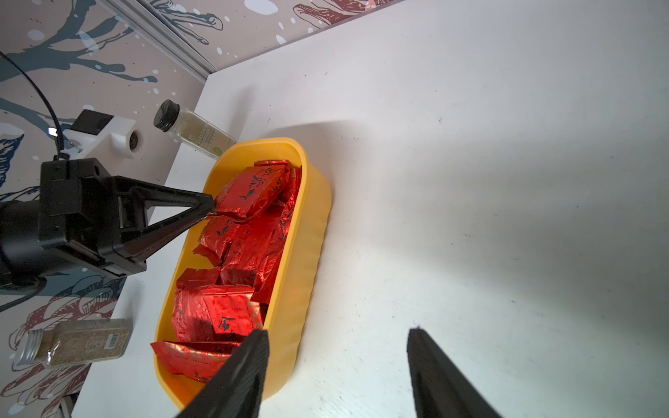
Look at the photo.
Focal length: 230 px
(1) From the wrist camera view, is the shallow yellow-orange plastic storage box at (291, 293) on the gripper's left side? Answer yes or no.
Solution: yes
(2) How far in the gripper's pointing direction does the shallow yellow-orange plastic storage box lie beyond the fingertips?
Solution: 8.7 cm
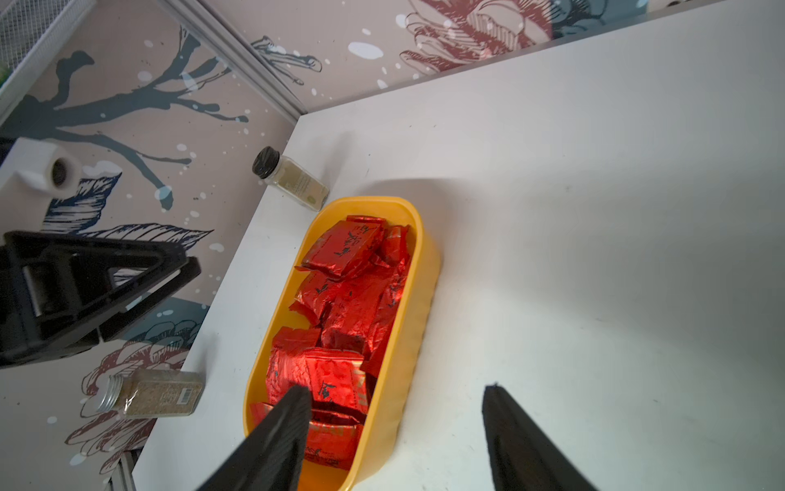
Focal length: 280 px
(3) How far in the gripper's pointing direction does the shallow yellow-orange plastic storage box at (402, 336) lie beyond the fingertips?
Solution: 10.2 cm
